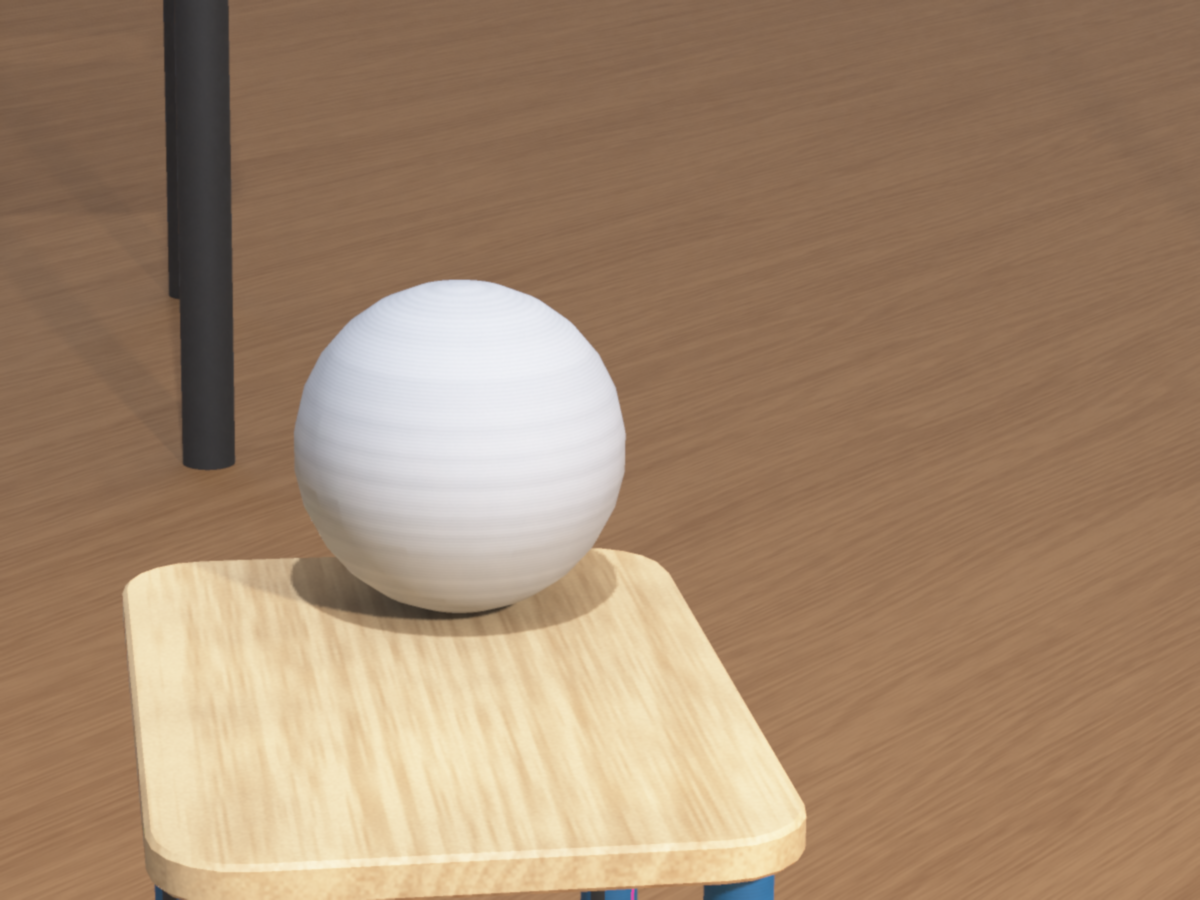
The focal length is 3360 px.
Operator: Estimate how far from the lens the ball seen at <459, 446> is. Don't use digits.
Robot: sixty-four centimetres
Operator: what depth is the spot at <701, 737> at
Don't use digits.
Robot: sixty-two centimetres
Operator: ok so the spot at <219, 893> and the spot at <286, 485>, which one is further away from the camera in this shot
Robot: the spot at <286, 485>
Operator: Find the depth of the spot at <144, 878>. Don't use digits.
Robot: one hundred twenty-seven centimetres
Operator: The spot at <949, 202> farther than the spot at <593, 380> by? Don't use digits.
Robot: one hundred eighty-one centimetres
